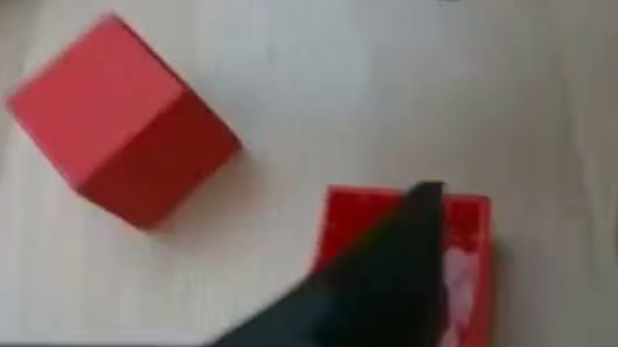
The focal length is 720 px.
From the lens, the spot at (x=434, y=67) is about 6.7 inches away.
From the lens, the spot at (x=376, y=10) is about 7.1 inches away.
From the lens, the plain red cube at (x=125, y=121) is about 6.1 inches away.
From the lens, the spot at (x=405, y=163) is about 6.4 inches away.
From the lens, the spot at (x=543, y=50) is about 6.4 inches away.
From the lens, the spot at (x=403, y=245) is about 3.3 inches away.
